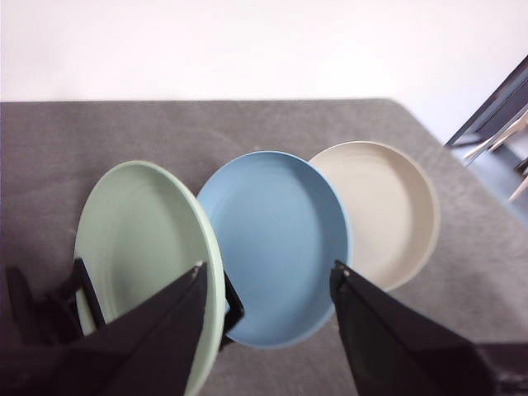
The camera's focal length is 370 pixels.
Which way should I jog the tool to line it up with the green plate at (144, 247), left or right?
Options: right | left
left
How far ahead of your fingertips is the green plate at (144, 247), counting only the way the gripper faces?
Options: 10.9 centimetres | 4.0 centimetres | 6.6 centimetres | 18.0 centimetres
18.0 centimetres
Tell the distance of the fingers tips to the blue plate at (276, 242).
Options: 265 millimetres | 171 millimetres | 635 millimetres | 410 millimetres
265 millimetres
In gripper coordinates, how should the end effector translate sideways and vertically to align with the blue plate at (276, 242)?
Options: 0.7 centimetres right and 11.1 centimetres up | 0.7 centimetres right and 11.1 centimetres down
0.7 centimetres right and 11.1 centimetres down
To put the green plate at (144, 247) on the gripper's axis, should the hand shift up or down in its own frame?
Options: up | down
down
